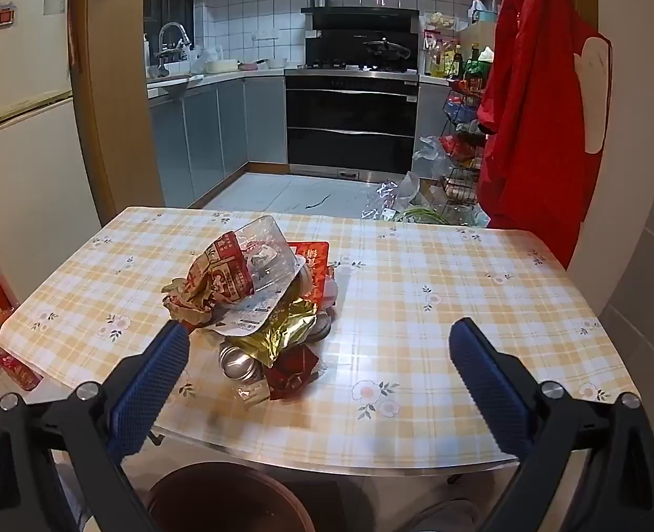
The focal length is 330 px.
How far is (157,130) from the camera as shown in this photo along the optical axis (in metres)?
1.305

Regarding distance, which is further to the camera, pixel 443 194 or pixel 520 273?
pixel 443 194

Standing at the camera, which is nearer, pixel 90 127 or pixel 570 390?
pixel 570 390

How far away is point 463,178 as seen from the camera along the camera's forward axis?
1544 mm

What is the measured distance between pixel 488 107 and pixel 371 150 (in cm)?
141.5

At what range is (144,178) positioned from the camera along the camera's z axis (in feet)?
3.929

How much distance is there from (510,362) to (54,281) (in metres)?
0.833

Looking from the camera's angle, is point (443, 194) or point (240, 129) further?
point (240, 129)

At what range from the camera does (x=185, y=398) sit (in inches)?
15.38

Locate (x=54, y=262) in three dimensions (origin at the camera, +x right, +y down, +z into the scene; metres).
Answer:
(-0.975, 0.017, 0.859)

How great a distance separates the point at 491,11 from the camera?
1.287 meters

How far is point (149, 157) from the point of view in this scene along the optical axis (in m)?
1.197

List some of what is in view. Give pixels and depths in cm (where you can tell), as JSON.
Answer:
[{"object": "round dark-brown plastic bin", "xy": [233, 518]}, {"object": "yellow-checked floral desk", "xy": [426, 296], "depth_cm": 57.1}]

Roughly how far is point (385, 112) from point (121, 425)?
7.196 feet

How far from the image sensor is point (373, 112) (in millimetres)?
1959

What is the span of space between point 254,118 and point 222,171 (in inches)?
19.37

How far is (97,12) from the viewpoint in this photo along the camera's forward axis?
2.118ft

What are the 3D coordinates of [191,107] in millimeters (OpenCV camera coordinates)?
(-745, -846, 1506)
